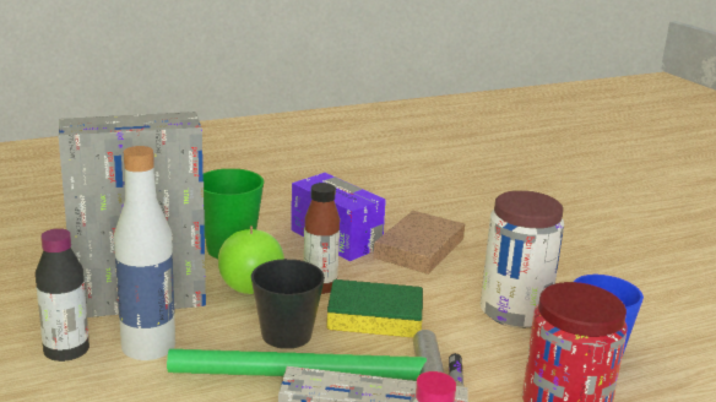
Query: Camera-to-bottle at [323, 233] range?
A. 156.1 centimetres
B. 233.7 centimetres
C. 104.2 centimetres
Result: C
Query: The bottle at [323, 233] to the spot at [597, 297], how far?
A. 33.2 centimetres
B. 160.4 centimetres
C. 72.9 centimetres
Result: A
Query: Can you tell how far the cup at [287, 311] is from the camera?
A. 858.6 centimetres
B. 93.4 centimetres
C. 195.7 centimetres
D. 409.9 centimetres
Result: B
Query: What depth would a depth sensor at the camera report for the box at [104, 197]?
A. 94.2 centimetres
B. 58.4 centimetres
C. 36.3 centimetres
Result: A
